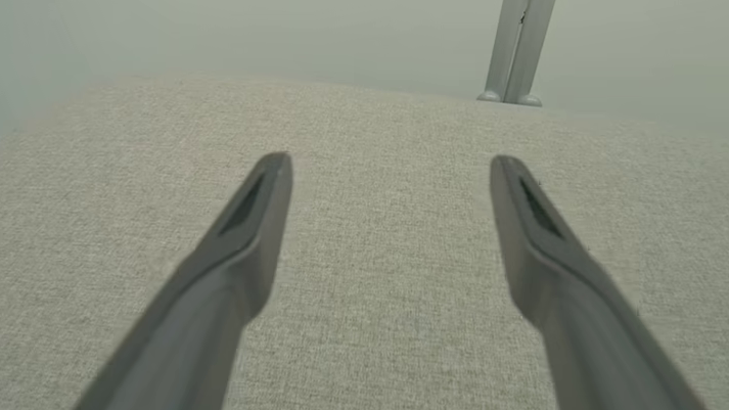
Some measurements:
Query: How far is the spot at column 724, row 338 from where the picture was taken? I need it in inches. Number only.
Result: 9.6
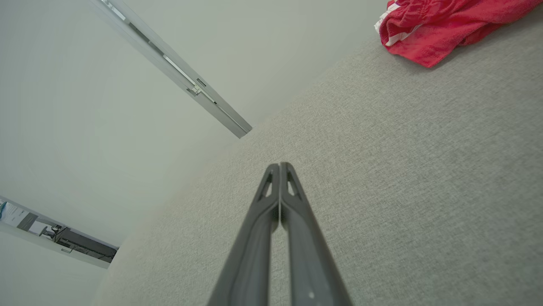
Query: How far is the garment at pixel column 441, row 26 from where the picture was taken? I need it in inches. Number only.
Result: 8.1
